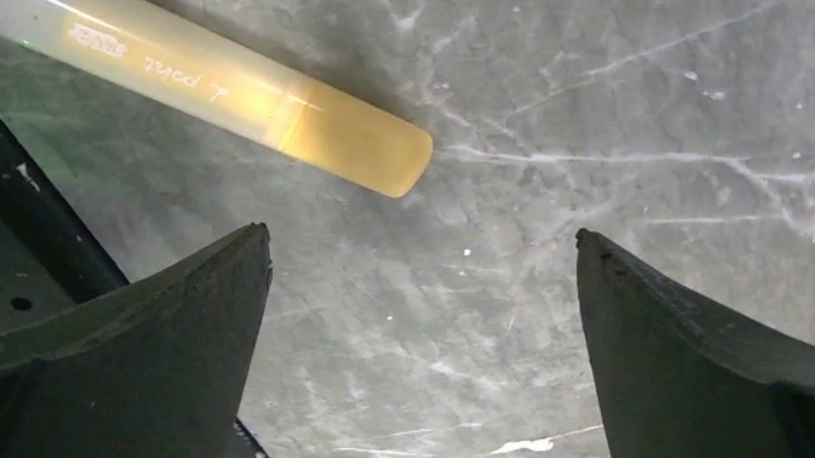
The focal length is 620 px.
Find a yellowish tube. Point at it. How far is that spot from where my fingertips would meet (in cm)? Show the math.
Where the fingertips would meet: pixel (421, 240), depth ≈ 14.9 cm
Yellowish tube: pixel (46, 6), depth ≈ 14.2 cm
Forward = object depth − fingertip depth = 14.2 − 14.9 = -0.7 cm
Right of the fingertips ≈ -8.7 cm
Down from the fingertips ≈ -5.5 cm
Straight-line distance = √(forward² + right² + down²) = √((-0.7)² + (-8.7)² + (-5.5)²) = 10.3 cm
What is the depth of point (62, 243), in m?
0.20
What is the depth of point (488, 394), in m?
0.29
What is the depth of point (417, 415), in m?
0.29
